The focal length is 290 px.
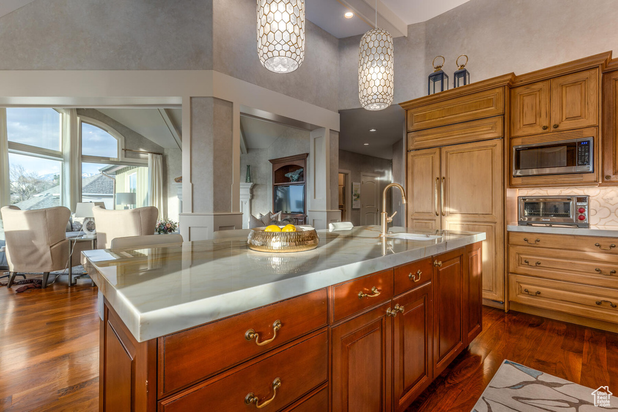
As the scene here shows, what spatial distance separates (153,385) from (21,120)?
7.87m

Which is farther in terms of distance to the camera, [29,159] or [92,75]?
[29,159]

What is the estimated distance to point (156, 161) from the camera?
8422 mm

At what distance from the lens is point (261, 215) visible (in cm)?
690

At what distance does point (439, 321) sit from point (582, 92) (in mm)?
2556

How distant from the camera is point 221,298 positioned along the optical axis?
681 mm

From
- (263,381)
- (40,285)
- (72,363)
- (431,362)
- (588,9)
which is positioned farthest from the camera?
(40,285)

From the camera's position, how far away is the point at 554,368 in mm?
1926

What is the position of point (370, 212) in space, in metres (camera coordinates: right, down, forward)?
(1.81, 0.20, 8.63)

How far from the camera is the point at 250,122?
20.3 feet

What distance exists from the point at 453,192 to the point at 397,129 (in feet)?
9.58

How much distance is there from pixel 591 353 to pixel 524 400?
1007 millimetres

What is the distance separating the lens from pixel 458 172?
3.26m

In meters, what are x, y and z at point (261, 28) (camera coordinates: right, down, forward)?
(-0.27, -1.02, 1.68)

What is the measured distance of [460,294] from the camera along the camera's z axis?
1.87m

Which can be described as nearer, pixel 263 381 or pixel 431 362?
pixel 263 381

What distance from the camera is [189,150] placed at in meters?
3.24

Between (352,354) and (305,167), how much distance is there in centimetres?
542

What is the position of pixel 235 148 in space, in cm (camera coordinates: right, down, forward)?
(-86, -67, 340)

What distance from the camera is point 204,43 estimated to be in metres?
3.24

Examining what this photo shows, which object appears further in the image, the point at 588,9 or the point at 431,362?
the point at 588,9

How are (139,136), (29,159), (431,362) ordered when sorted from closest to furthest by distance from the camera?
(431,362) → (29,159) → (139,136)

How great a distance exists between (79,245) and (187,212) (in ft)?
6.86
